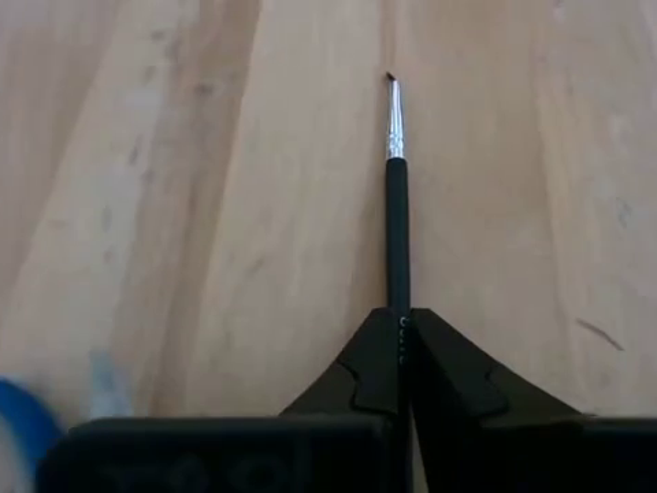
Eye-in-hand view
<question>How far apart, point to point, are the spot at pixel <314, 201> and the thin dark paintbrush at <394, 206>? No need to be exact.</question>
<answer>2 cm.</answer>
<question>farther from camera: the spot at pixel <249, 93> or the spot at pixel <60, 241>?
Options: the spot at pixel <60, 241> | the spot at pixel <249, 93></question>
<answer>the spot at pixel <249, 93></answer>
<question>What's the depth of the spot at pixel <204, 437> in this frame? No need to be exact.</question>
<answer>4 cm.</answer>
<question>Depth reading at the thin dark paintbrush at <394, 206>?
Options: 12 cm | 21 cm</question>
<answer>12 cm</answer>
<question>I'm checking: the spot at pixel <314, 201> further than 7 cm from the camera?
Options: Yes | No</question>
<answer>Yes</answer>
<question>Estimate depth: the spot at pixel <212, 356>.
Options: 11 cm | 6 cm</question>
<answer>11 cm</answer>
